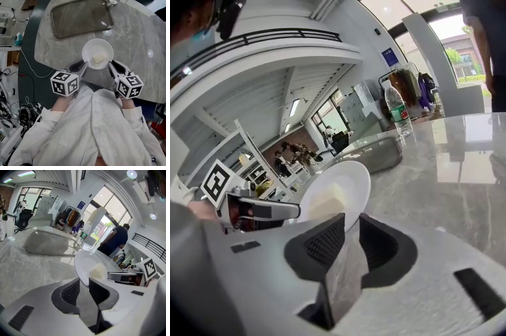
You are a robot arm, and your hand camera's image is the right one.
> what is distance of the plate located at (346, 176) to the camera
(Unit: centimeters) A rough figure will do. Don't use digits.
fifteen centimetres
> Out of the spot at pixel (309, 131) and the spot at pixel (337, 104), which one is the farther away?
the spot at pixel (309, 131)
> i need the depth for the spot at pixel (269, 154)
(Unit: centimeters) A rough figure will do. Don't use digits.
four hundred sixty-eight centimetres
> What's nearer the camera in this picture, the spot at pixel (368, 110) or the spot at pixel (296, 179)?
the spot at pixel (296, 179)
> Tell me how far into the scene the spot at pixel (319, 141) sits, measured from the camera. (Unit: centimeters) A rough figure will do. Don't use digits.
five hundred thirty-four centimetres
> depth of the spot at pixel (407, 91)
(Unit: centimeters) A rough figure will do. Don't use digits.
one hundred fifty-eight centimetres
